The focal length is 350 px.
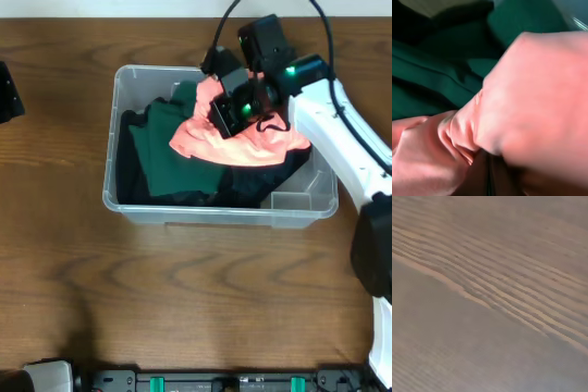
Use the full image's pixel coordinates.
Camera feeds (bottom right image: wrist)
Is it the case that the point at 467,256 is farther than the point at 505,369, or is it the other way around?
the point at 467,256

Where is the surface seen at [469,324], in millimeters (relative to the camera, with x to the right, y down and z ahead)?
(-24, 37, 447)

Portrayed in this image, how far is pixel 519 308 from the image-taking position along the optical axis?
0.434 m

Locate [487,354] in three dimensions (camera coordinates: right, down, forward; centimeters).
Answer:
(-0.1, 7.1, 43.0)

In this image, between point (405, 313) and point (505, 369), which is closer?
point (505, 369)

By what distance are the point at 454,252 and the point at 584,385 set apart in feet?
0.780

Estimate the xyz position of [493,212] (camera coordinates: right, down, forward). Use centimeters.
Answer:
(0.5, -11.3, 48.2)

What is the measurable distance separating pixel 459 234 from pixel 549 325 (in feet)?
0.585

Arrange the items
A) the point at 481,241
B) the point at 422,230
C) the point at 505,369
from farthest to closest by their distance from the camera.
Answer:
the point at 422,230, the point at 481,241, the point at 505,369

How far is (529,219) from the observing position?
1.521 ft

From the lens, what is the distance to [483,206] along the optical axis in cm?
49.0

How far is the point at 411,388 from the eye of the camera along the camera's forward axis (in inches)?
17.58

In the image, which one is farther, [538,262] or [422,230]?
[422,230]

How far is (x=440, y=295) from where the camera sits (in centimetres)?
47.1

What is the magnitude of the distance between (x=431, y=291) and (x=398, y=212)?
14.1cm

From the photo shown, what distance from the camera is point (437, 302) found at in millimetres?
468

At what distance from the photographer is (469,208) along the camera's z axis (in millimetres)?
495

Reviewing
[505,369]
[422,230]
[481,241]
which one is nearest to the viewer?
[505,369]

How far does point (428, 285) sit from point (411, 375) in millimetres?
115

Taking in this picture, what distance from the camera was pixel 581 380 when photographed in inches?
15.37

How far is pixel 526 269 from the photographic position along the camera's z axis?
44.5cm

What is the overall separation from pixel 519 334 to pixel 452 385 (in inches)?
3.93
